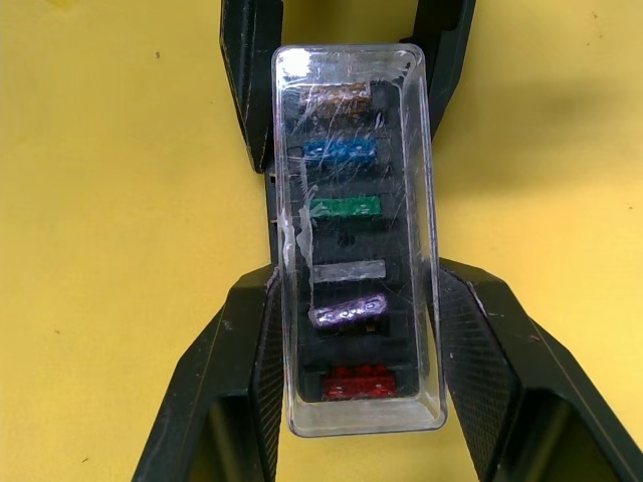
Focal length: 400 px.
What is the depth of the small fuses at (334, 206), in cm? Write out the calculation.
Physical size ≈ 1.7 cm
Opposite edges: (311, 208), (379, 205)
Apparent size = sqrt((379 - 311)^2 + (208 - 205)^2) = 68 px
Distance = focal length * physical size / apparent size = 400 * 1.7 / 68 = 10.0 cm
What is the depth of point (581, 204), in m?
0.132
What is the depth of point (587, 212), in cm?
13.2
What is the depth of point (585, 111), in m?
0.136
